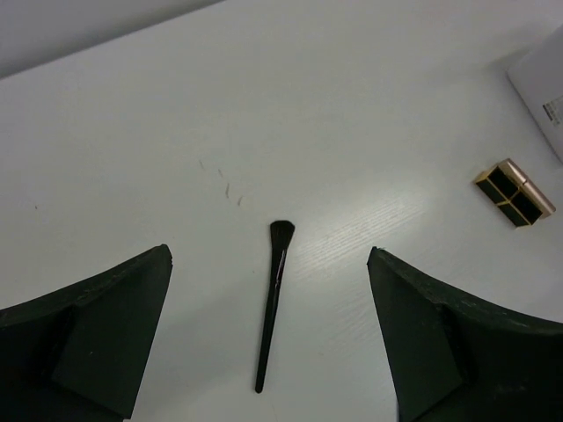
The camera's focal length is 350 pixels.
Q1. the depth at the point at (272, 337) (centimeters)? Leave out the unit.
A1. 34.8

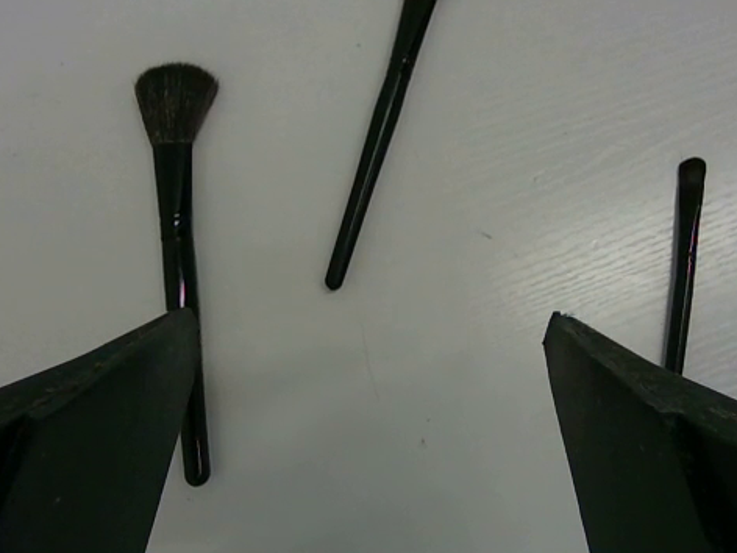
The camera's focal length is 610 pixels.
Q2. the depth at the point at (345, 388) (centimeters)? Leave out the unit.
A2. 27.0

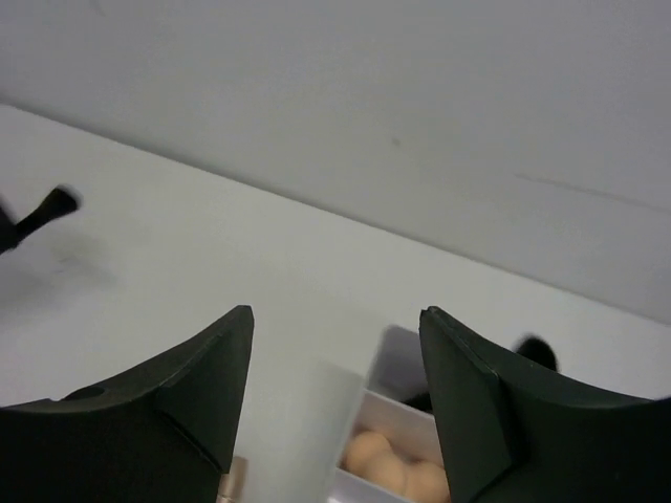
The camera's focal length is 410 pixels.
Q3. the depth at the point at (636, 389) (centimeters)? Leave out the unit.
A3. 42.2

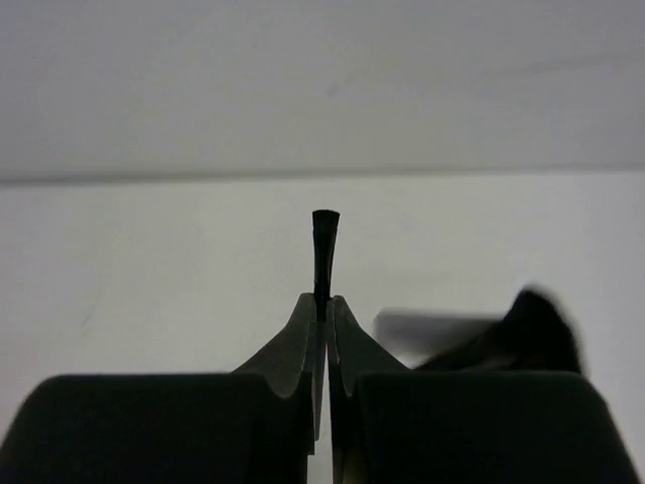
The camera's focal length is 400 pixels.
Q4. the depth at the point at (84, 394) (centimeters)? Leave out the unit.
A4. 3.3

